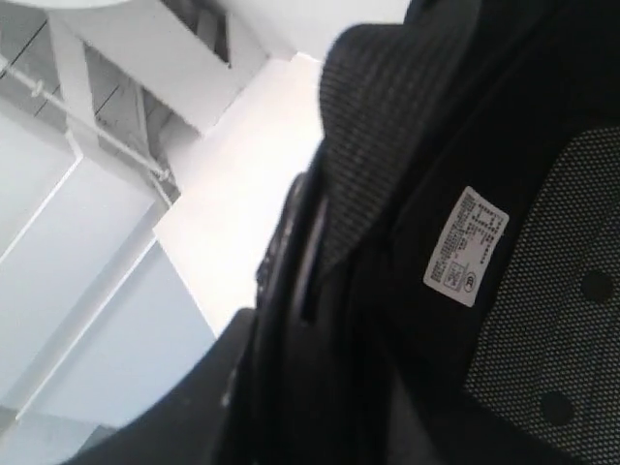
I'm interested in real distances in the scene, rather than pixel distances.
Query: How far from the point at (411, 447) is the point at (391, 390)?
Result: approx. 16 millimeters
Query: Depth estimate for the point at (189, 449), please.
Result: approx. 62 millimeters
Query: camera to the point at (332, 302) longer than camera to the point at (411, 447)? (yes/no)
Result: yes
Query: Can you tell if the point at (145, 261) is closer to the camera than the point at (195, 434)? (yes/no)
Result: no
